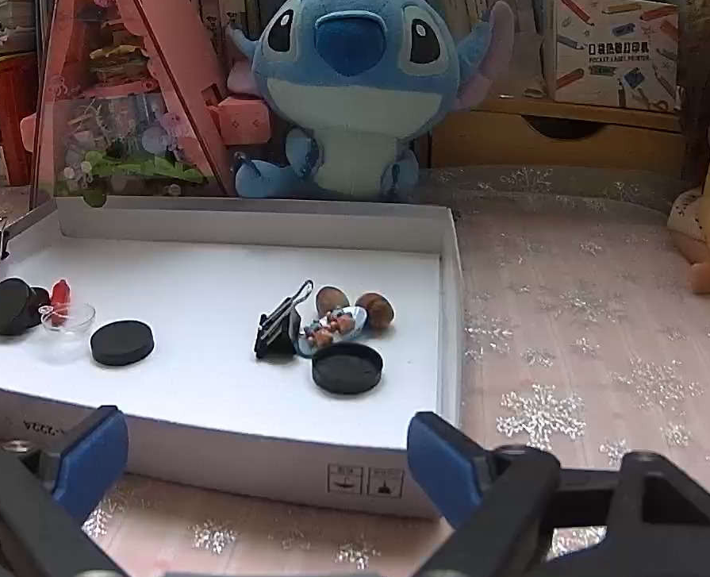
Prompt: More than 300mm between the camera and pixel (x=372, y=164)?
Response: yes

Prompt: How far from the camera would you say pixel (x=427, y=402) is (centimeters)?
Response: Somewhere near 26.0cm.

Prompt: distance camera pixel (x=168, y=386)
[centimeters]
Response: Close to 26.6cm.

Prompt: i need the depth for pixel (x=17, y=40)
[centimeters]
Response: Its depth is about 45.9cm.

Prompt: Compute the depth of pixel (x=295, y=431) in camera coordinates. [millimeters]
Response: Somewhere near 242mm.

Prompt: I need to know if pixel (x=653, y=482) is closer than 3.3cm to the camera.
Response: no

